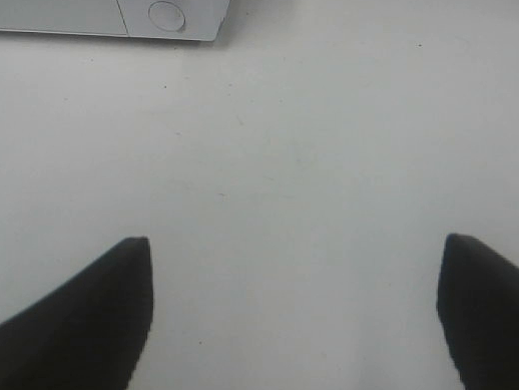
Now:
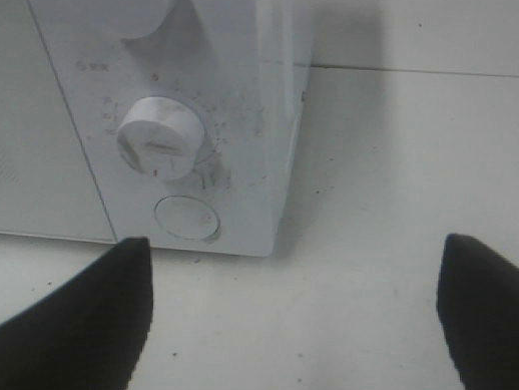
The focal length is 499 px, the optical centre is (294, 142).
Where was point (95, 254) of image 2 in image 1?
[115, 45]
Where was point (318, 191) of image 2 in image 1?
[247, 14]
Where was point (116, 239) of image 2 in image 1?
[127, 33]
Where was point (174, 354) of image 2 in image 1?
[166, 86]
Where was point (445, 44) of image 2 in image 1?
out of view
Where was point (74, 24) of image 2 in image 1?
out of view
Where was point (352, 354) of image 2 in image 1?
[258, 85]
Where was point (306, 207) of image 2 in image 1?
[239, 21]
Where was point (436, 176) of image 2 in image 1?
[322, 4]
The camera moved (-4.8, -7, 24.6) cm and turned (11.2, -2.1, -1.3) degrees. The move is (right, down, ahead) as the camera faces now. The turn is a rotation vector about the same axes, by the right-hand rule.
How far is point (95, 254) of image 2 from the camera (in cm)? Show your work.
In image 1: (115, 45)
Lens distortion: small
With the camera's turn undone = (115, 45) rotated by (-11.2, 2.1, 1.3) degrees = (140, 141)
Disparity in y = 141 - 254 = -113 px
Pixels from centre = 141 - 142 = -1 px
Depth = (focal length · move down - pixels from centre · move ahead) / disparity = (499 · (-7) - (-1) · 24.6) / (-113) = (-3493 - (-24.6)) / (-113) = -3468.4 / (-113) = 30.7 cm
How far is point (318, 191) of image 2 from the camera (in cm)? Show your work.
In image 1: (247, 14)
Lens distortion: small
With the camera's turn undone = (247, 14) rotated by (-11.2, 2.1, 1.3) degrees = (268, 114)
Disparity in y = 114 - 191 = -77 px
Pixels from centre = 114 - 142 = -28 px
Depth = (focal length · move down - pixels from centre · move ahead) / disparity = (499 · (-7) - (-28) · 24.6) / (-77) = (-3493 - (-688.8)) / (-77) = -2804.2 / (-77) = 36.4 cm
